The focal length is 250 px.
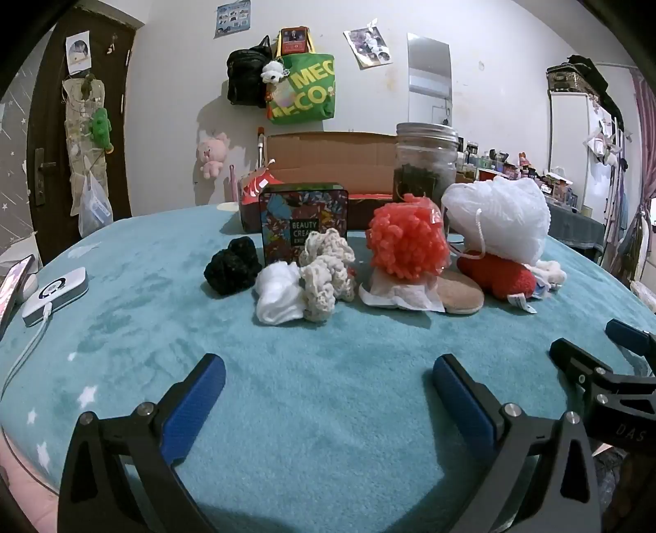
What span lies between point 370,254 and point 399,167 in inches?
3.36

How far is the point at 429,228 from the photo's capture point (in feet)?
0.429

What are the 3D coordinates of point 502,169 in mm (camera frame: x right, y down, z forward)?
(978, -650, 1055)

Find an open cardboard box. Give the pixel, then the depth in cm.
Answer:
[328,164], 48.3 cm

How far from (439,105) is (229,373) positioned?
163.4 centimetres

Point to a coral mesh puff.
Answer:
(406,242)

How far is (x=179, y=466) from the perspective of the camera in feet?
0.203

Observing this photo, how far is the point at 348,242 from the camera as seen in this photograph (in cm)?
26.1

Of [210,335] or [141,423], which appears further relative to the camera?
[210,335]

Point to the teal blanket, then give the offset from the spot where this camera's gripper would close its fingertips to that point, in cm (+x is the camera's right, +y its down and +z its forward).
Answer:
[328,369], offset (0.0, 0.5, -1.8)

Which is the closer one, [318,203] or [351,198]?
[318,203]

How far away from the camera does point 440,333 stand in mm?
134

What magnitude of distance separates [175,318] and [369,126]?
1.386 m

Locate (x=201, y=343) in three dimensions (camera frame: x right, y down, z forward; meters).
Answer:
(-0.070, 0.032, 0.123)

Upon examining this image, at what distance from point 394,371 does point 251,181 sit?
31.1 centimetres

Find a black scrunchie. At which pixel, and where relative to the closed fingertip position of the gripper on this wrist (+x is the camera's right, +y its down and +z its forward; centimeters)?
(232, 267), offset (-6.2, -4.6, 2.4)

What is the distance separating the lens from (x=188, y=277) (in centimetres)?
18.9

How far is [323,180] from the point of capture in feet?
1.637

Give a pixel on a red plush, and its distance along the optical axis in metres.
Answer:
(496, 277), 0.157 metres

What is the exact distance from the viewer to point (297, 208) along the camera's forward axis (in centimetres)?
18.1

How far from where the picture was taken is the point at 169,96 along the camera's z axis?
921mm

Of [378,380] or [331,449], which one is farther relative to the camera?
[378,380]

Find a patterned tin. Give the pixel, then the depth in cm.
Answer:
[304,222], 18.7 cm
